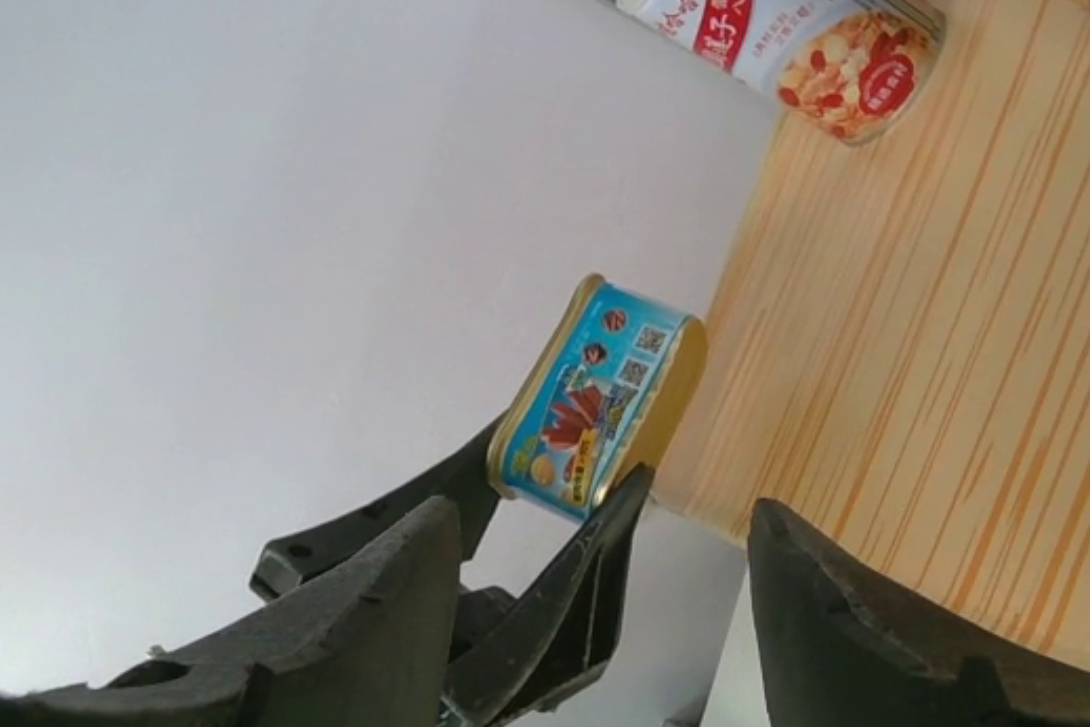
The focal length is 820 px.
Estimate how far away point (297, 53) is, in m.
0.756
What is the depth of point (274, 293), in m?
0.760
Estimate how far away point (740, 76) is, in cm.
34.2
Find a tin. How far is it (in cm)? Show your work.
Pixel: (603, 398)
Endpoints: (549, 506), (649, 300)
Apparent span = √((649 − 549)² + (506 − 300)²) = 229 px
Actual span ≈ 9.0 cm
Depth = focal length × actual span ÷ apparent span = 820 × 9.0 ÷ 229 = 32.2 cm
